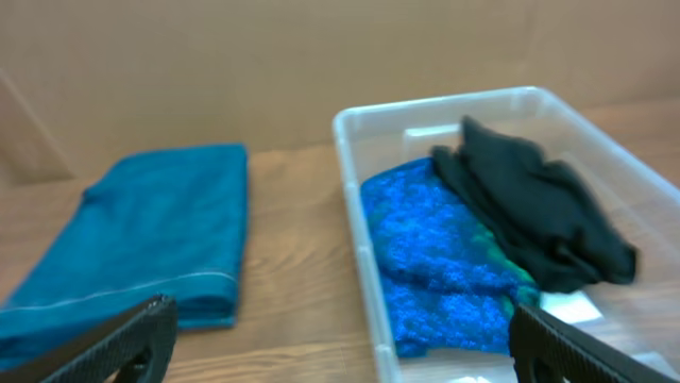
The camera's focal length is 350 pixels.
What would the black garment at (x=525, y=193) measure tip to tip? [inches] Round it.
9 in end to end.
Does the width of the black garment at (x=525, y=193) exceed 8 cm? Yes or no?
Yes
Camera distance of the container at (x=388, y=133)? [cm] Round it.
Roughly 45 cm.
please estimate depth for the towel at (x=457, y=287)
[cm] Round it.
Estimated at 32 cm.
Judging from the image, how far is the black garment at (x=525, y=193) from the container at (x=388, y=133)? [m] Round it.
They're about 0.18 m apart.
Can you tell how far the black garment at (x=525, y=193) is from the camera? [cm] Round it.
36 cm, roughly.
